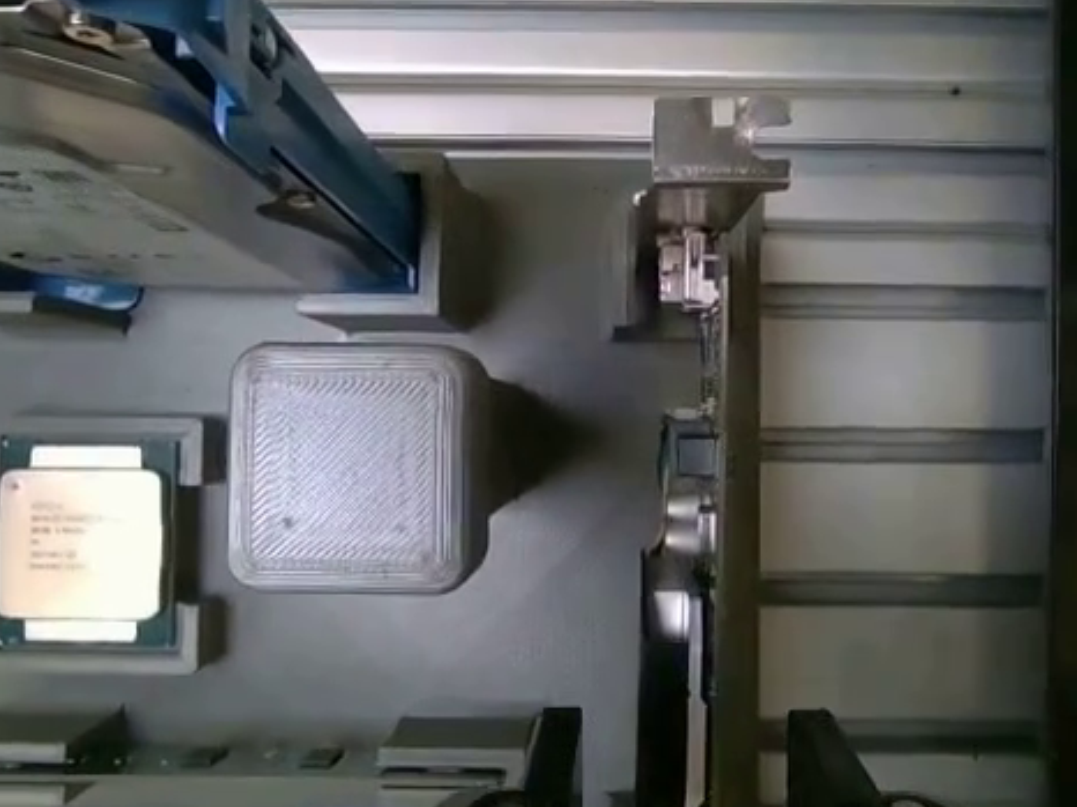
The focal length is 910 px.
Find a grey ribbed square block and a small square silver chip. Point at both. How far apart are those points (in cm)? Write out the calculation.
Grey ribbed square block: pixel (357, 468), depth ≈ 10.2 cm
Small square silver chip: pixel (84, 542), depth ≈ 22.6 cm
Gap in the image plane ≈ 10.8 cm
Depth gap = 22.6 - 10.2 = 12.4 cm
Straight-line distance = √(gap in the image plane² + depth gap²) = √(10.8² + 12.4²) = 16.4 cm
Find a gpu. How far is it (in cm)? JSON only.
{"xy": [715, 514], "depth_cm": 16.9}
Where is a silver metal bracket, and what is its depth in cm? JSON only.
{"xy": [715, 165], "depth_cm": 12.4}
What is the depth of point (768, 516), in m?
0.25
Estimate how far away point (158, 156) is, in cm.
12.8
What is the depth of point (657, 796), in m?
0.17
